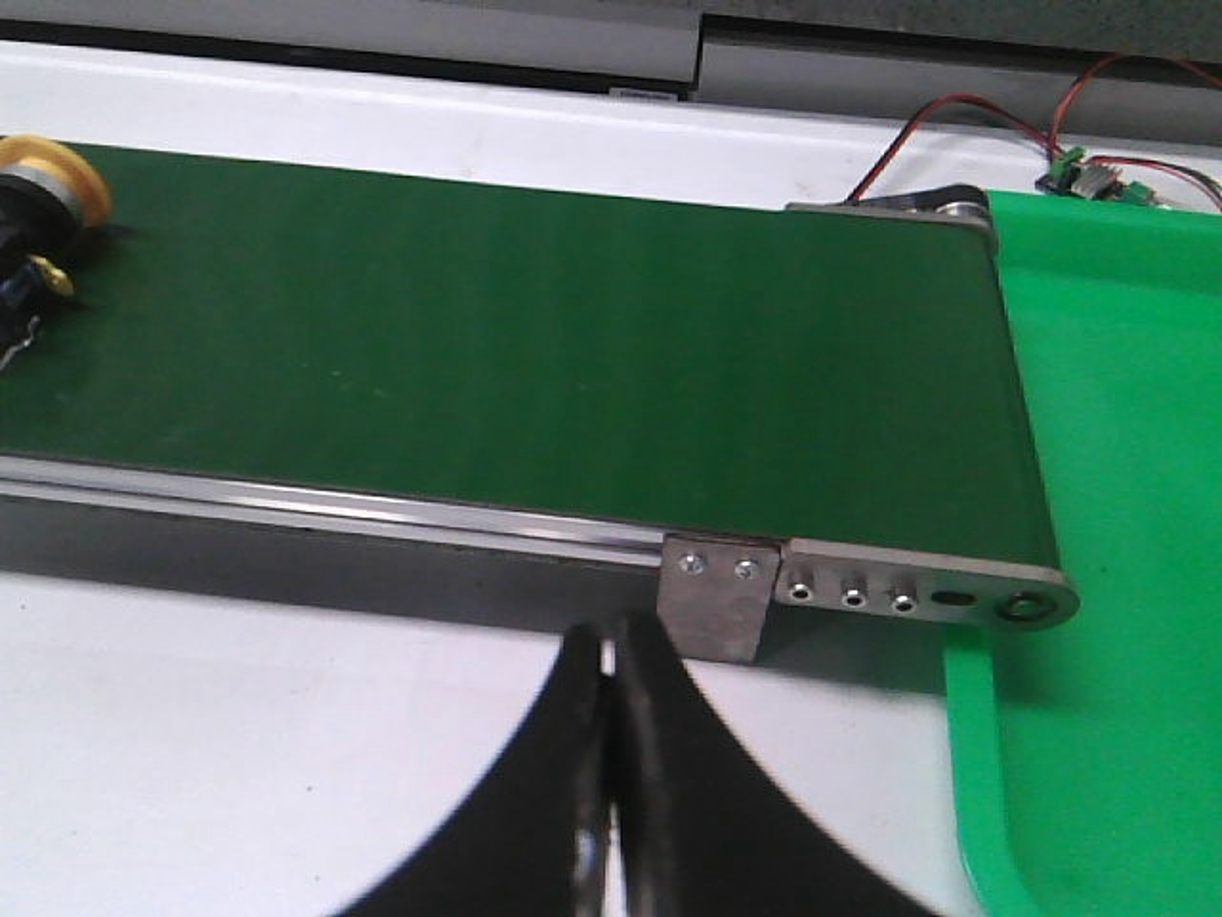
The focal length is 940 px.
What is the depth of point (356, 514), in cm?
27.9
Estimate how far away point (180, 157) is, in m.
0.37
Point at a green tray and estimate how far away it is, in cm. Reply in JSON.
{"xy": [1125, 476], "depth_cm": 36.4}
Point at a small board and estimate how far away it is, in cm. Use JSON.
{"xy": [1068, 161], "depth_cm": 47.8}
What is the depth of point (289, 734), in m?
0.30
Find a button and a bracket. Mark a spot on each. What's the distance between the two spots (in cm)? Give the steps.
Button: at (39, 211), depth ≈ 31.1 cm
Bracket: at (720, 595), depth ≈ 28.2 cm
Difference in the image plane ≈ 25.1 cm
Depth difference = 31.1 - 28.2 = 2.9 cm
Straight-line distance = sqrt(difference in the image plane^2 + depth difference^2) = sqrt(25.1^2 + 2.9^2) = 25.3 cm
